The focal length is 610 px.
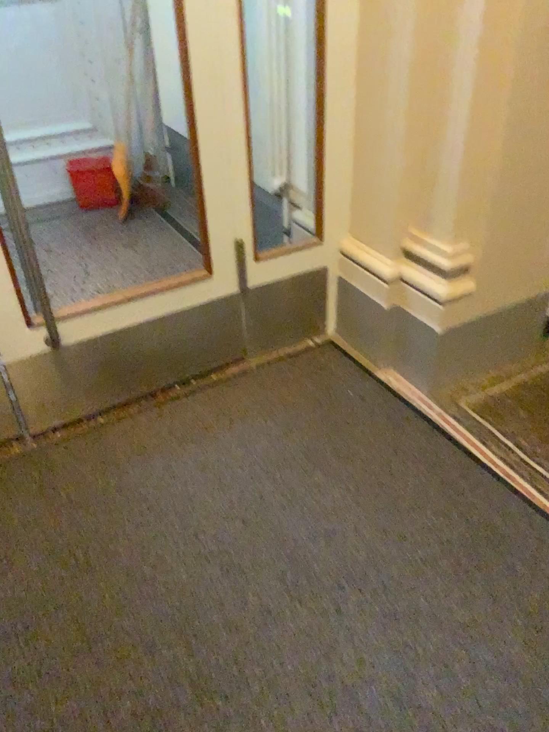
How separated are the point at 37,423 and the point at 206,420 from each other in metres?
0.56

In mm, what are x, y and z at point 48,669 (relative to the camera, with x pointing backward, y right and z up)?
(-1415, -523, -724)

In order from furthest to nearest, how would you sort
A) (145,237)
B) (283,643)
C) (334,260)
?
1. (145,237)
2. (334,260)
3. (283,643)

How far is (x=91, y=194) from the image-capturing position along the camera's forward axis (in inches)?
145

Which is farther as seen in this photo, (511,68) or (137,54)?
(137,54)

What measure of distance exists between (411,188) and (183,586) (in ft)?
4.63

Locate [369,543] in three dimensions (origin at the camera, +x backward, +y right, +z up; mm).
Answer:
(-1671, 263, -509)

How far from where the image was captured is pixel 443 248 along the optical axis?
6.62ft

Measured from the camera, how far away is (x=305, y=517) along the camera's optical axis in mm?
1753

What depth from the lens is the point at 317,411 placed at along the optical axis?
7.01 feet

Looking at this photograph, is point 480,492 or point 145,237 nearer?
point 480,492

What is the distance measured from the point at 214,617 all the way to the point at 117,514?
0.46 metres

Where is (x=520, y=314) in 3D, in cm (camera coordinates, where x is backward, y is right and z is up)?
(-221, 90, 16)

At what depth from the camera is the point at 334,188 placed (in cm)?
221

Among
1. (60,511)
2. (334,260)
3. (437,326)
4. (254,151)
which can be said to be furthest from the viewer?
(254,151)

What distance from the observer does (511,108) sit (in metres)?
1.80

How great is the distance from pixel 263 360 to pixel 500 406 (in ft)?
2.89

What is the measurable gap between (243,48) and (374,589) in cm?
209

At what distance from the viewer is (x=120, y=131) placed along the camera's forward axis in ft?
13.0

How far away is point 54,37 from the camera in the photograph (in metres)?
3.56

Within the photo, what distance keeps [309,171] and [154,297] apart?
1.04 meters

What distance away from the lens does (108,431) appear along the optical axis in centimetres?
210

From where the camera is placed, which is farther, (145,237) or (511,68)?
(145,237)
